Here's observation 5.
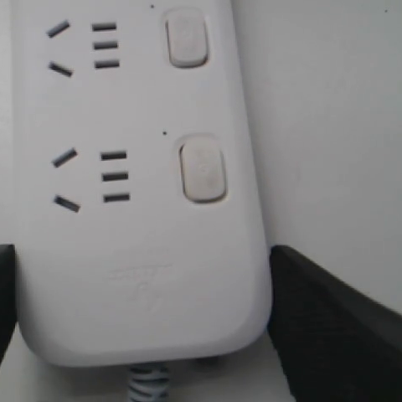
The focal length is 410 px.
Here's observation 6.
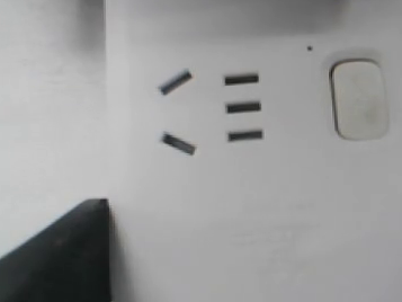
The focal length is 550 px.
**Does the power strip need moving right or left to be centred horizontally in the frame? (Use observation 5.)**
Right.

